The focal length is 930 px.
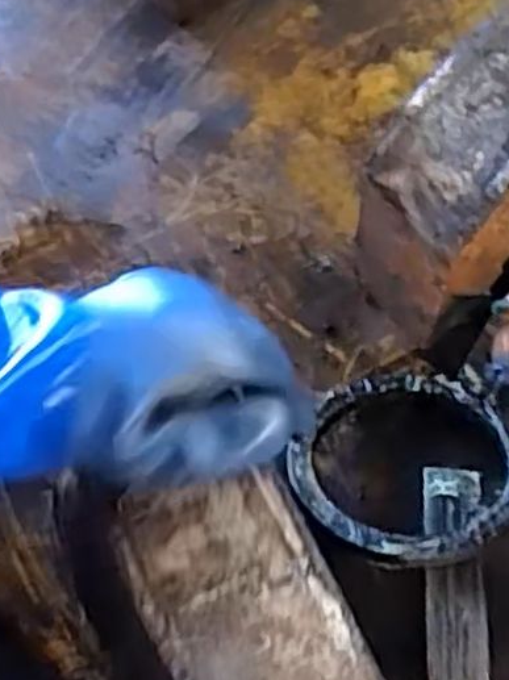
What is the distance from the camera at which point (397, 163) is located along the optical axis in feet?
1.76

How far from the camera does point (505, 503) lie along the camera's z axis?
58.2 centimetres

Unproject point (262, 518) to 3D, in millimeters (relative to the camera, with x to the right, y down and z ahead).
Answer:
(5, 80, 424)

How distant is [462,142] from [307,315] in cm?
24.0

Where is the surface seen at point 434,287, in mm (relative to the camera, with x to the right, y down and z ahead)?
(116, -34, 584)

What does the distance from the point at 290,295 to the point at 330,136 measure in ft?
0.48

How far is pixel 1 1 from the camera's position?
0.82 m

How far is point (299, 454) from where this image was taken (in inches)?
24.28

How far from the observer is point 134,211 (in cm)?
75.6

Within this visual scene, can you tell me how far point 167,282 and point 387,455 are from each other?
29.6cm

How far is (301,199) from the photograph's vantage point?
743 millimetres

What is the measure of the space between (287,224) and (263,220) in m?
0.02

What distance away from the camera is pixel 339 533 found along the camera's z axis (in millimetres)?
571

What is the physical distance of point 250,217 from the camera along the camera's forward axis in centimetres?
74.5

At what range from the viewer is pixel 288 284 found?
727 millimetres

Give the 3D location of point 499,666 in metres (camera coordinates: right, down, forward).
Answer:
(0.166, 0.219, 0.622)
